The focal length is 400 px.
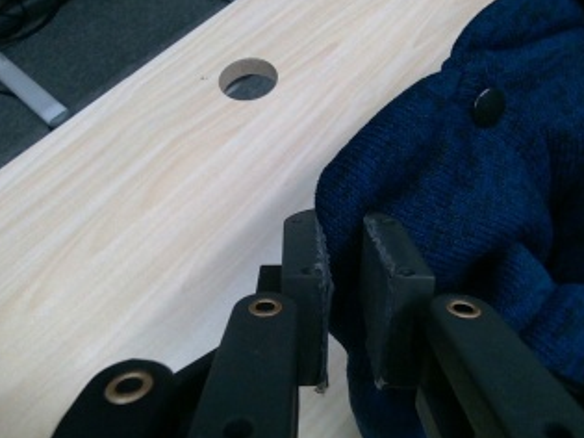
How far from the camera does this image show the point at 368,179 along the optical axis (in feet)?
0.302

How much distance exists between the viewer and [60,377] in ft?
0.780

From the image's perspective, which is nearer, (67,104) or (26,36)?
(67,104)

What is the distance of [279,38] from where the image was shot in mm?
363

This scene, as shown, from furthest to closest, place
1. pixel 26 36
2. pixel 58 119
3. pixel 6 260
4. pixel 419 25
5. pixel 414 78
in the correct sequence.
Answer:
1. pixel 26 36
2. pixel 58 119
3. pixel 419 25
4. pixel 414 78
5. pixel 6 260

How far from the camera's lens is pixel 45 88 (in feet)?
4.455

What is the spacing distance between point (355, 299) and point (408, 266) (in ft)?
0.088

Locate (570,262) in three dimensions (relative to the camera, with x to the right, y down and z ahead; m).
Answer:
(0.083, 0.013, 0.116)

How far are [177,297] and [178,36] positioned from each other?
4.623 ft

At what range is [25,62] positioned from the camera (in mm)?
1429

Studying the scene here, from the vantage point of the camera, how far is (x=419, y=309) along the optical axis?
73mm

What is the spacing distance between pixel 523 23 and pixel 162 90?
0.942ft

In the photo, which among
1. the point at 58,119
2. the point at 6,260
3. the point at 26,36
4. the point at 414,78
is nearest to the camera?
the point at 6,260

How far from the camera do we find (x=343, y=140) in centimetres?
30.4

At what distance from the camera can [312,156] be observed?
299 millimetres

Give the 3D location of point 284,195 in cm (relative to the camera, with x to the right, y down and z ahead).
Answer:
(-0.5, -1.6, 28.5)

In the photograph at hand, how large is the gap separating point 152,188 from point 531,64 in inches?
9.83

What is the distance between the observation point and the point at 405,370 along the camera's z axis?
77 millimetres

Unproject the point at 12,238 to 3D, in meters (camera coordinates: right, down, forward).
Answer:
(-0.195, 0.014, 0.284)

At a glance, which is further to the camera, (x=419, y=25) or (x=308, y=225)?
(x=419, y=25)

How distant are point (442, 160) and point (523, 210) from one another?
24mm

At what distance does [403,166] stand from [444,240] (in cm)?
2.0
